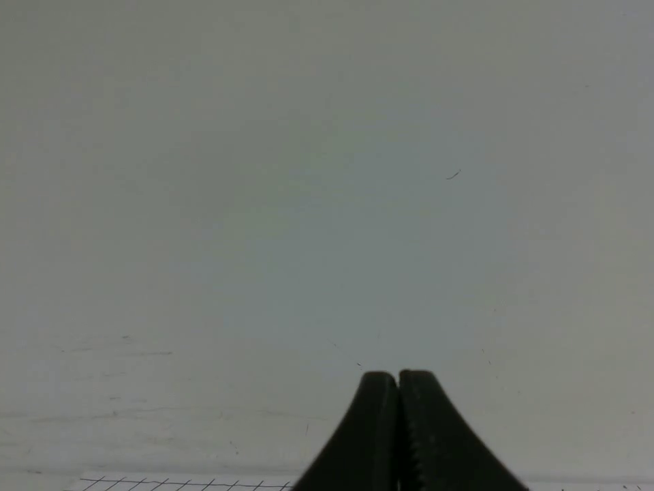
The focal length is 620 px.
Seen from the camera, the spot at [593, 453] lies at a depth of eighty-one centimetres.
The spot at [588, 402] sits eighty centimetres from the camera.
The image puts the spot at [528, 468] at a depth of eighty-four centimetres.
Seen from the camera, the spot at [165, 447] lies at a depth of ninety-five centimetres.
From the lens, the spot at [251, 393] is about ninety centimetres away.
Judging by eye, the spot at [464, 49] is seventy-five centimetres from the camera.
